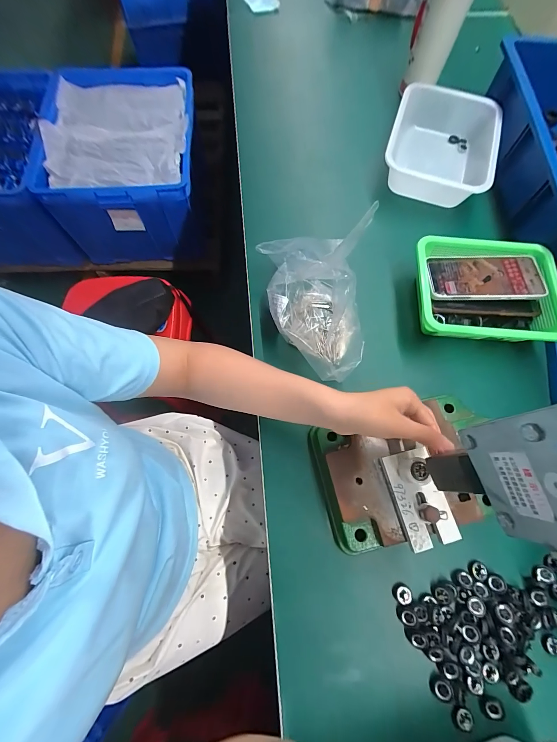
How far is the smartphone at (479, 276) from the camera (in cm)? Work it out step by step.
Opposite edges: (429, 279), (543, 277)
Real size across the line of sight ≈ 17.2 cm
Size in pixels = √((543 - 429)² + (279 - 277)²) = 114 px
Focal length ≈ 310 px
Depth = focal length · real size / size in pixels = 310 · 17.2 / 114 = 46.8 cm
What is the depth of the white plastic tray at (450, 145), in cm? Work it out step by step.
Opposite edges: (458, 90), (430, 204)
Real size across the line of sight ≈ 22.1 cm
Size in pixels = √((458 - 430)² + (204 - 90)²) = 117 px
Depth = focal length · real size / size in pixels = 310 · 22.1 / 117 = 58.6 cm
